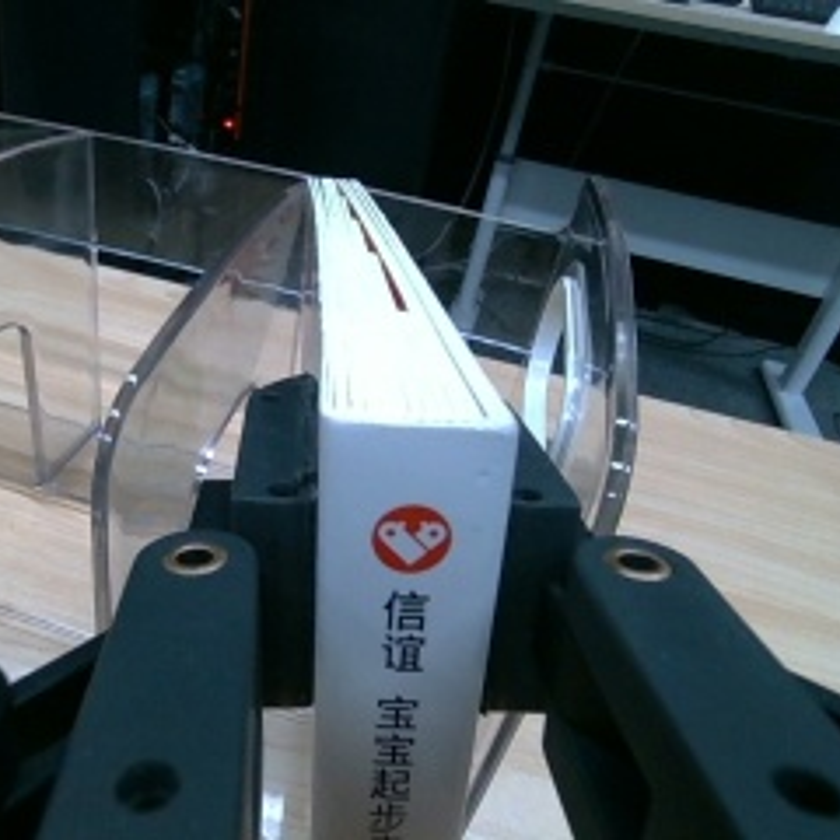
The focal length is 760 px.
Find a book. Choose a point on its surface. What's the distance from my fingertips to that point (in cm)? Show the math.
Where the fingertips would meet: at (370, 464), depth ~ 11.2 cm
Book: at (411, 421), depth ~ 6.7 cm
Ahead = object depth - fingertip depth = 6.7 - 11.2 = -4.5 cm
Right of the fingertips ~ 0.0 cm
Down from the fingertips ~ -0.6 cm
Straight-line distance = sqrt(ahead**2 + right**2 + down**2) = sqrt((-4.5)**2 + 0.0**2 + (-0.6)**2) = 4.5 cm
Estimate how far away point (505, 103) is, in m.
1.619
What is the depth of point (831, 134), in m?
1.467
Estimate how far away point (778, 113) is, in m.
1.468
